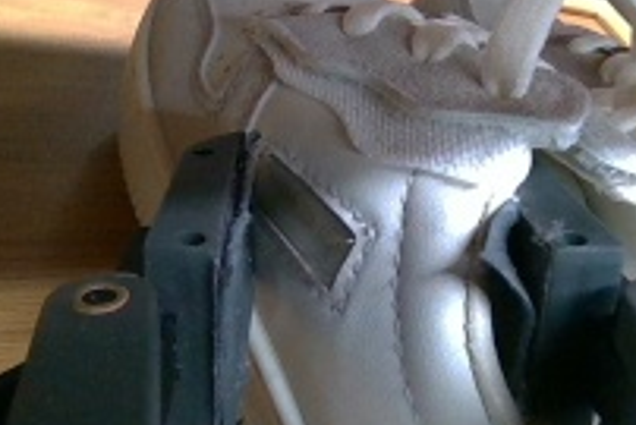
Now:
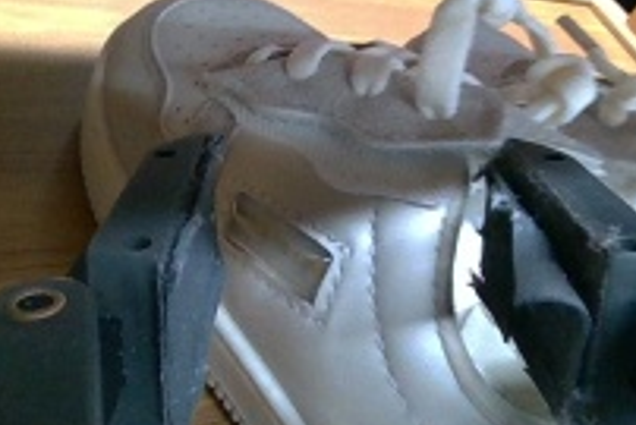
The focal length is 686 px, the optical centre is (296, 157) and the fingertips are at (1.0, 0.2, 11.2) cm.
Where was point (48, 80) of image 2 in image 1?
[30, 67]
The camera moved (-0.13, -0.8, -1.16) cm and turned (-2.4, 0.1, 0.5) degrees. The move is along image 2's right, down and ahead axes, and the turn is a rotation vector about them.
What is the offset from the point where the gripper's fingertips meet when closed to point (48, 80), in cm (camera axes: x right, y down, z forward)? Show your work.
In image 1: (30, 67)
Lens distortion: small
Corrected for the turn = (30, 67) rotated by (2.4, -0.1, -0.5) degrees = (26, 40)
Shift in y = 40 - 80 = -40 px
Pixels from centre = 40 - 157 = -117 px
Depth = (focal length * move down - pixels from centre * move ahead) / shift = (686 * (-0.8) - (-117) * (-1.16)) / (-40) = (-548.8 - 135.72) / (-40) = -684.52 / (-40) = 17.1 cm
Right of the camera = (x - centre x) * depth / focal length = (48 - 296) * 17.1 / 686 = -6.2 cm
Down from the camera = (y - centre y) * depth / focal length = (80 - 157) * 17.1 / 686 = -1.9 cm
Offset = (right, down, depth) - fingertips = (-6.2, -1.9, 17.1) - (1.0, 0.2, 11.2) = (-7.2, -2.1, 5.9) cm
Between the fingers? no
